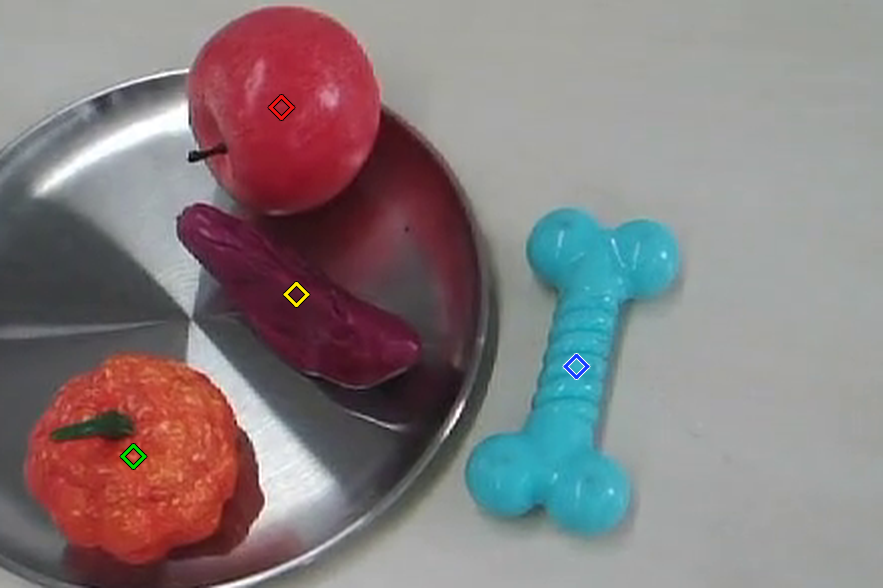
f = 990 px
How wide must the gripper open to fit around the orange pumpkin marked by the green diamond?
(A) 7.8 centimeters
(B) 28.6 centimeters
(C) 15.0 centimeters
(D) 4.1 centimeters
(A) 7.8 centimeters
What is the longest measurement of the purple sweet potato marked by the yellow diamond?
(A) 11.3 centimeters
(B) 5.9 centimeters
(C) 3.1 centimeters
(A) 11.3 centimeters
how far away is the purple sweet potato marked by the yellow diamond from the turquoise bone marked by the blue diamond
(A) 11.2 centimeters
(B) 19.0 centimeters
(A) 11.2 centimeters
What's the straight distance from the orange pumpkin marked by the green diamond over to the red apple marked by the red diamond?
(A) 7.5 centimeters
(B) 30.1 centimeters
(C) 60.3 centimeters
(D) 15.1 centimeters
(D) 15.1 centimeters
